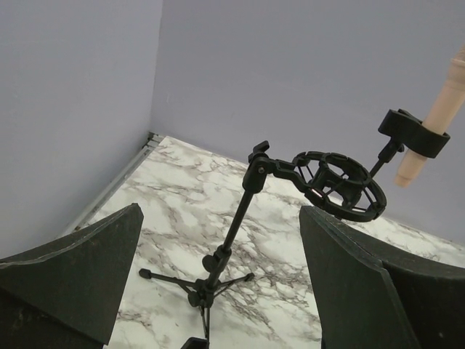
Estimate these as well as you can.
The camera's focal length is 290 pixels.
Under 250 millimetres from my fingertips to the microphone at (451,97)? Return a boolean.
False
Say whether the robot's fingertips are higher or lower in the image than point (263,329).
Higher
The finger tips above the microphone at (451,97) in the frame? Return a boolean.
False
